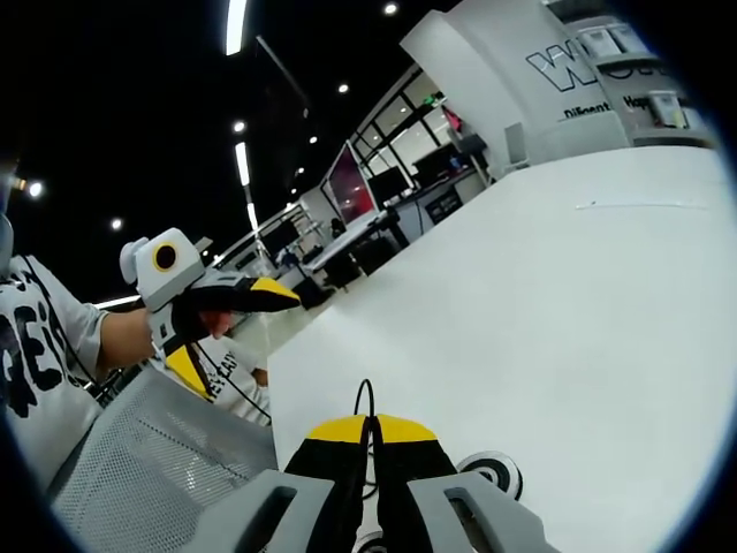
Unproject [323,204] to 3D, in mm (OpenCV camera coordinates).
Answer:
(-965, -1770, 4595)

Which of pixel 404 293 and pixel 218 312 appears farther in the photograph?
pixel 404 293

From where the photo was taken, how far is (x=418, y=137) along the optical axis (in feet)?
10.22

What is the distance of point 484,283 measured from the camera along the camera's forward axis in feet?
0.95

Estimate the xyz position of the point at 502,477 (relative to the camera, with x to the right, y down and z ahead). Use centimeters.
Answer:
(6.7, 9.4, 8.4)

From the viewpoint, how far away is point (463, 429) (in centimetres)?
14.4

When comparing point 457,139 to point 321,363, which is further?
point 457,139

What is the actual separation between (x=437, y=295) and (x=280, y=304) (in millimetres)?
224

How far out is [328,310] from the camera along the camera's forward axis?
569 millimetres

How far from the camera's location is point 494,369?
174 millimetres

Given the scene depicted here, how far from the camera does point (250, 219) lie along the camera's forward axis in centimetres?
419.1

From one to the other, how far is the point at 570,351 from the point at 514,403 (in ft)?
0.20

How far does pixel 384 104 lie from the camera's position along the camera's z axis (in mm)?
2905

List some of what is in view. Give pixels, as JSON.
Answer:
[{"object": "ring", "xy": [365, 403]}]

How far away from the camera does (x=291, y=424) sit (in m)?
0.25

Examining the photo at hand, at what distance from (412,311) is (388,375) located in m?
0.12

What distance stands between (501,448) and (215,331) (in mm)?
273
